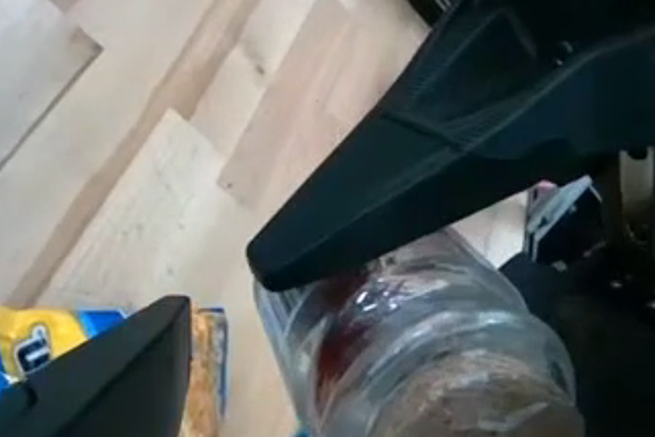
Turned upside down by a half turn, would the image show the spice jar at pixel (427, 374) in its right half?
No.

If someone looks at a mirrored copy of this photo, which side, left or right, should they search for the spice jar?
Left.

